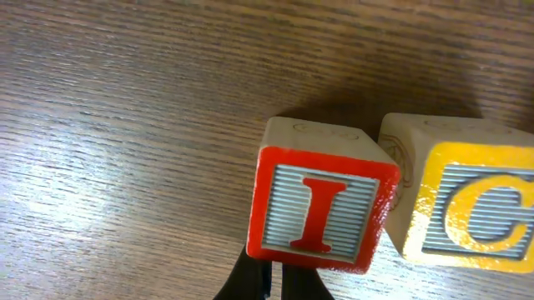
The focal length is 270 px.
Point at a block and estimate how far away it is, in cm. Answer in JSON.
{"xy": [460, 220], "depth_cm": 5.9}
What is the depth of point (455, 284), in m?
0.10
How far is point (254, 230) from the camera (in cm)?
6.5
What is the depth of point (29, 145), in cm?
9.6
